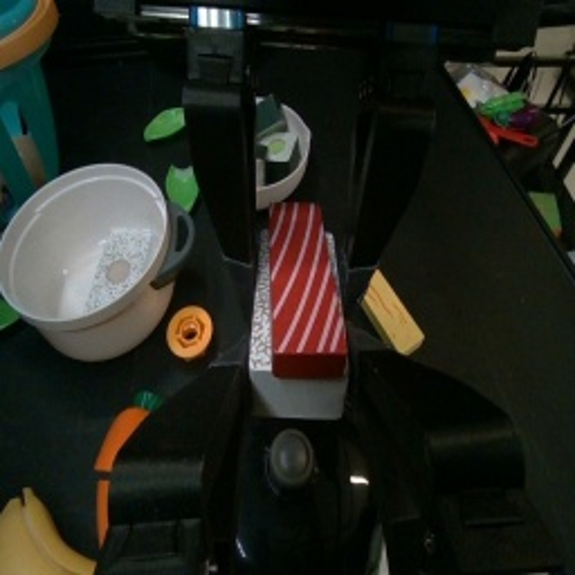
In the real scene, the spot at pixel column 546, row 457 and the white bowl located at column 90, row 259 are separated by 380 millimetres, point to point.
The white bowl located at column 90, row 259 is at a depth of 300 millimetres.
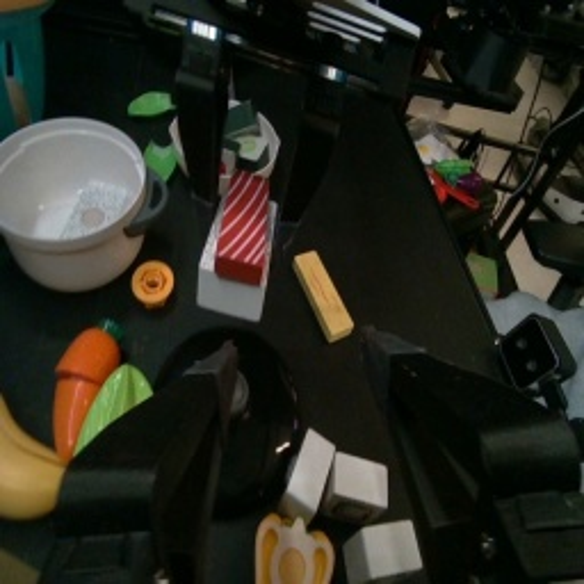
In the real scene, the white bowl located at column 74, row 201 and the spot at pixel column 83, row 398 are separated by 163 millimetres, point to point.
The white bowl located at column 74, row 201 is at a depth of 326 millimetres.
